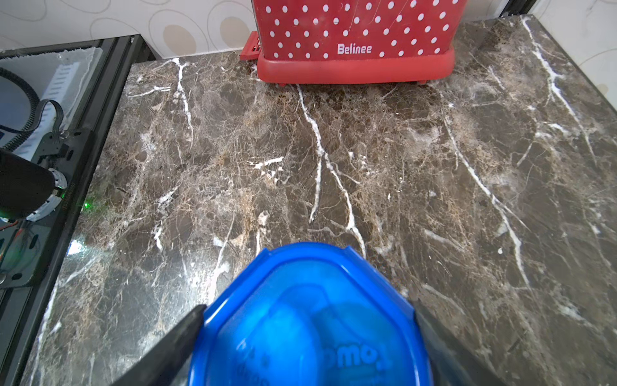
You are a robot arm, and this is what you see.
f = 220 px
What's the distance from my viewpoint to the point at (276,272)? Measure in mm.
90 mm

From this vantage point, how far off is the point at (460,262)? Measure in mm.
223 mm

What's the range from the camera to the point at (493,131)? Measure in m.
0.284 m

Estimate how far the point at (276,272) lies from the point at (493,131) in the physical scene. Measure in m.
0.341 m

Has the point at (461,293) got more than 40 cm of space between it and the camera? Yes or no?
no

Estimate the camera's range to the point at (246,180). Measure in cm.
27.5 cm

